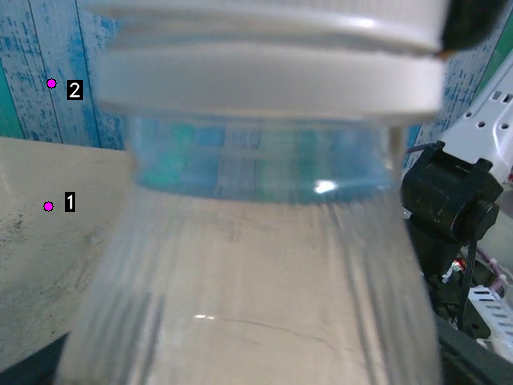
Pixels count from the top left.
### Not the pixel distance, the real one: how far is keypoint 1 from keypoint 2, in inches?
12.1 inches or so.

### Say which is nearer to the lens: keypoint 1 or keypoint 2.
Keypoint 1, I think.

